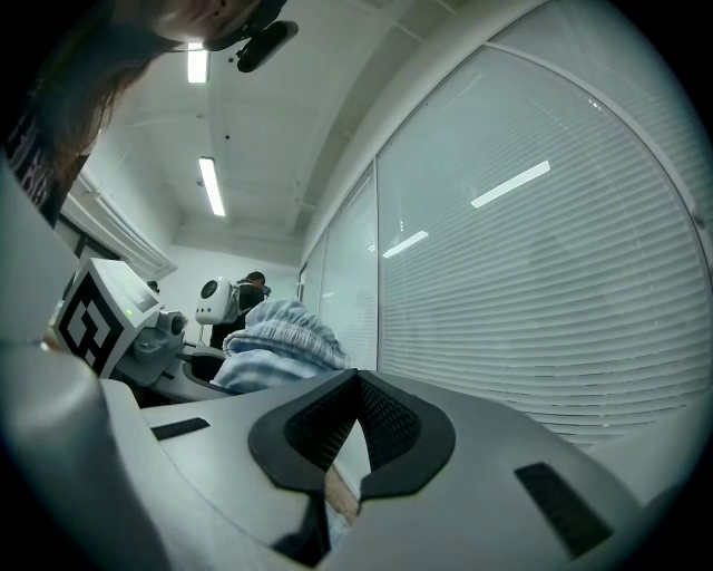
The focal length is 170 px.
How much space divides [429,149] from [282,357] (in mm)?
936

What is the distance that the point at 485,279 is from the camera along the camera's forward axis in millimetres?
390

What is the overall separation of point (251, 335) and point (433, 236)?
24.30 inches

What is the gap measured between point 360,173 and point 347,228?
492mm

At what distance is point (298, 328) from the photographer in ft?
0.49

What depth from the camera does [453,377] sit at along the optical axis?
0.41 meters

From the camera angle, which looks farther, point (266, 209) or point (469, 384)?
point (266, 209)

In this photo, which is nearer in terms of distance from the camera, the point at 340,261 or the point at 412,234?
the point at 412,234

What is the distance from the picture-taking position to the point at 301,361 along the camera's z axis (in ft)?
0.46

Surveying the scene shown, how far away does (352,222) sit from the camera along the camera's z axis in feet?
4.20

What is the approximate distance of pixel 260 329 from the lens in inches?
5.48

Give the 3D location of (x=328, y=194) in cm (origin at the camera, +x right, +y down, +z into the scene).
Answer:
(-39.9, -126.5, 216.3)

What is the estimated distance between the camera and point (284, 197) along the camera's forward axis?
8.449 feet

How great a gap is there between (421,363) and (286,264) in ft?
11.14

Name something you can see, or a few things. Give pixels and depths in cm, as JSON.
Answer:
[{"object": "cloth", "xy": [277, 339], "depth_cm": 13.5}]

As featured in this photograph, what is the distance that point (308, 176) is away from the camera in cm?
213.6

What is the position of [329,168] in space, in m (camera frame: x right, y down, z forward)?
(-0.389, -1.647, 2.089)

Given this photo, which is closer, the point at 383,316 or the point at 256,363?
the point at 256,363
